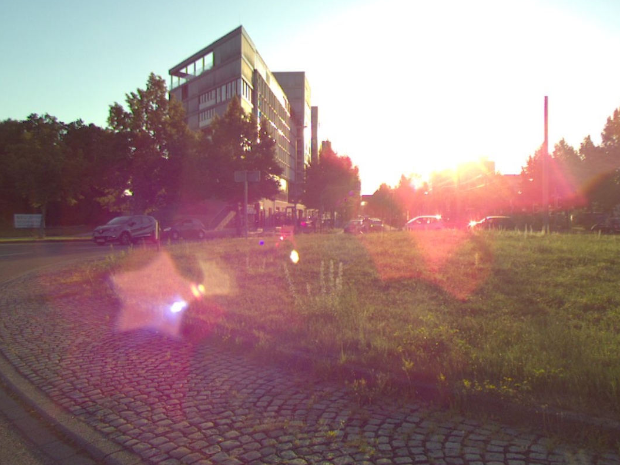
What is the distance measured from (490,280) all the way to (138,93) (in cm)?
4293

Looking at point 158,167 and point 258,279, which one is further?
point 158,167

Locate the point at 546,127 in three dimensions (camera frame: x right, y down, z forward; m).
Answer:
(14.76, -6.41, 36.10)

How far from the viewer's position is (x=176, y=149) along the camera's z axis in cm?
4636

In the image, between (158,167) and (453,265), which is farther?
(158,167)

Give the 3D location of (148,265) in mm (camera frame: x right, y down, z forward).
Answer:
(-3808, 746, 13976)

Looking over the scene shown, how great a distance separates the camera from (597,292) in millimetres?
8355

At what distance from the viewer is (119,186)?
47024 mm

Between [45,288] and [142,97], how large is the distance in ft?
129

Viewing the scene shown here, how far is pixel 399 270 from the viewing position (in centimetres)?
1168

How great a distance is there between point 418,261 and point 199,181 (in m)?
37.5

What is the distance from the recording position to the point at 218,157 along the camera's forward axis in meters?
51.5

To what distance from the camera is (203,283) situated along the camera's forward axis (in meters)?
10.1

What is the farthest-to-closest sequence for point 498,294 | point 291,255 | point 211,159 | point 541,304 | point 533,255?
1. point 211,159
2. point 291,255
3. point 533,255
4. point 498,294
5. point 541,304

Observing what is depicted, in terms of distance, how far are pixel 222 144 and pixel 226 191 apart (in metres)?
4.39

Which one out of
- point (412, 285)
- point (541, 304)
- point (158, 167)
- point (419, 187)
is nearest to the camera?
point (541, 304)

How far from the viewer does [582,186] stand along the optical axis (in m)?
78.9

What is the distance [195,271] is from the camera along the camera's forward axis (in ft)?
40.5

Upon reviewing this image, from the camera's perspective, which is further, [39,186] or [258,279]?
[39,186]

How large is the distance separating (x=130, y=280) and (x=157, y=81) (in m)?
42.7

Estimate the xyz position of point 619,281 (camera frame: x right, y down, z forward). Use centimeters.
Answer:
(505, 78, 955)

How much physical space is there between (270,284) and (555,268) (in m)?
5.69

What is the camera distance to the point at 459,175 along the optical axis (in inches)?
2232
